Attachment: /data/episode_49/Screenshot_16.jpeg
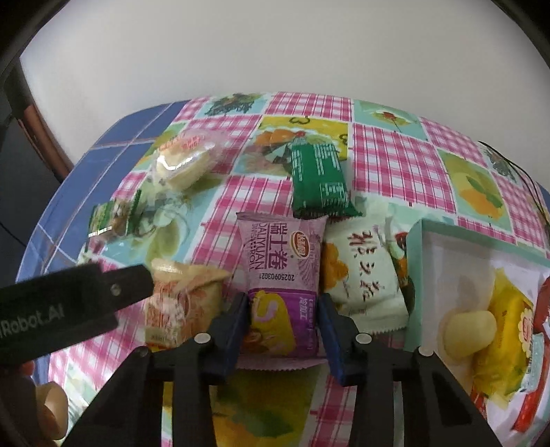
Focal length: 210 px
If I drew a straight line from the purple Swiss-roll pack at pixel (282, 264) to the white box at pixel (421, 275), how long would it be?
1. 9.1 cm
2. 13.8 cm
1. 9.1 cm
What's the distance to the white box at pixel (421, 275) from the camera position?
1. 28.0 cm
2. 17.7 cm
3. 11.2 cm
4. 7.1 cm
3. 11.2 cm
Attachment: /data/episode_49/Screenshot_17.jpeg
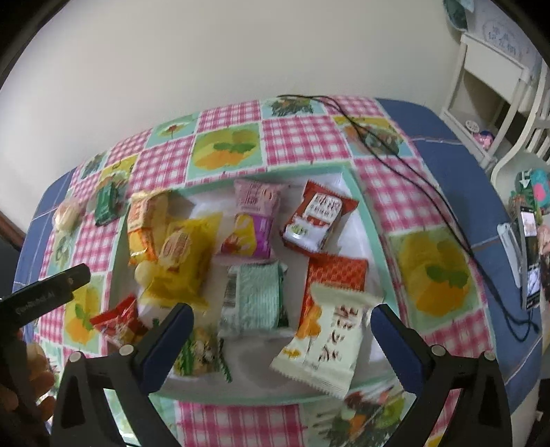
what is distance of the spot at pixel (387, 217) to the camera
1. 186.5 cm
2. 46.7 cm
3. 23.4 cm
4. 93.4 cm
3. 23.4 cm
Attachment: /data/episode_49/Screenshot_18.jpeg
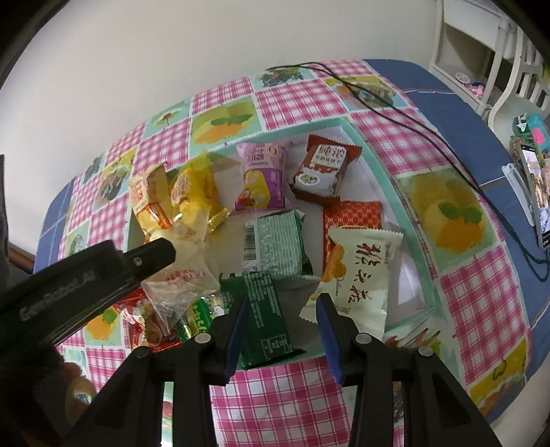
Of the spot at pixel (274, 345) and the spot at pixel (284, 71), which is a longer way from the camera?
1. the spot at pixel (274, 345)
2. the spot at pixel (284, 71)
2. the spot at pixel (284, 71)
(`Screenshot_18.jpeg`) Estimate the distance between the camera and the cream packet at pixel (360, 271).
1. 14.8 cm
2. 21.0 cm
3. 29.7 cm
1. 14.8 cm
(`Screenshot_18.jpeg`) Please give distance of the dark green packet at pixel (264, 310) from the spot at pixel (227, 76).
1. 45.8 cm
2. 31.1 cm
1. 45.8 cm
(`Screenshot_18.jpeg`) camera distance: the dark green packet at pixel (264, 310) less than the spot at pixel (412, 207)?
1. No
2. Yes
2. Yes
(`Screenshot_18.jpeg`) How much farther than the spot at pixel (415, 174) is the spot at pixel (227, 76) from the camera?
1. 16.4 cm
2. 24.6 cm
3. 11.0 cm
1. 16.4 cm
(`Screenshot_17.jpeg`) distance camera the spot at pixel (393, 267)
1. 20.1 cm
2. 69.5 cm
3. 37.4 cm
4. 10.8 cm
1. 20.1 cm
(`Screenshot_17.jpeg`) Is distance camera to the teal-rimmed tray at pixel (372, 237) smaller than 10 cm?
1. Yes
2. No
2. No
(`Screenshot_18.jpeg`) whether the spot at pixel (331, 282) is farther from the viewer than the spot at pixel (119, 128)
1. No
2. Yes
1. No
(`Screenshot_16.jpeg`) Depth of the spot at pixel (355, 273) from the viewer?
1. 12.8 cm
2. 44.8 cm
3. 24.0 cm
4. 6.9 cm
1. 12.8 cm
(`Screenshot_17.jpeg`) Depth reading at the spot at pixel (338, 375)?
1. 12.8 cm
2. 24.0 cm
1. 12.8 cm
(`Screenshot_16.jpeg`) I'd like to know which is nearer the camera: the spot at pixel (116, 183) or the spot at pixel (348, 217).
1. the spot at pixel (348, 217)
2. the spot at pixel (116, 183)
1. the spot at pixel (348, 217)
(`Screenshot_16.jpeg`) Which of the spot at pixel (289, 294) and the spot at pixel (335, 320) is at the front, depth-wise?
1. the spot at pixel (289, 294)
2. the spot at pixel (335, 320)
2. the spot at pixel (335, 320)
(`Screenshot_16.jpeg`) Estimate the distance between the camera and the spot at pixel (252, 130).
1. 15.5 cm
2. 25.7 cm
2. 25.7 cm
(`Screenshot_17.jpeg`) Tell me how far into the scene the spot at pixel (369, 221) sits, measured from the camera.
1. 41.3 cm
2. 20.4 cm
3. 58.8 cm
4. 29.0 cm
2. 20.4 cm
